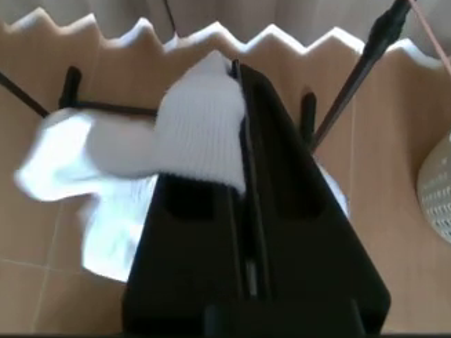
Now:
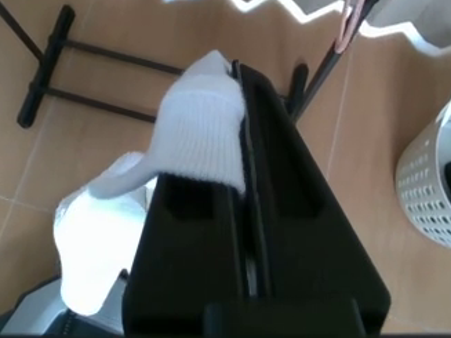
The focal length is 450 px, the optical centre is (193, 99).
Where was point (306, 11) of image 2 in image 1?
[305, 43]
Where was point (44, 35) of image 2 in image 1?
[54, 98]
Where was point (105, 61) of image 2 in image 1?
[116, 117]
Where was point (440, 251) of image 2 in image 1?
out of view
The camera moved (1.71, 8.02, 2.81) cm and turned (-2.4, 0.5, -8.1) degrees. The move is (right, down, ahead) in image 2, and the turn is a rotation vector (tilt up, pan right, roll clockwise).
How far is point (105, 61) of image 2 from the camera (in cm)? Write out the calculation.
In image 1: (116, 117)
Lens distortion: small
Corrected for the turn = (116, 117) rotated by (2.4, -0.5, 8.1) degrees = (112, 87)
Shift in y = 87 - 61 = 26 px
Pixels from centre = 87 - 99 = -12 px
Depth = (focal length · move down - pixels from centre · move ahead) / shift = (450 · 8.02 - (-12) · 2.81) / 26 = (3609 - (-33.72)) / 26 = 3642.72 / 26 = 140.1 cm
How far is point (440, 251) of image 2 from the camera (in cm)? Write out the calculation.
In image 1: out of view, so can't triangulate
Estimated depth ≈ 118.5 cm
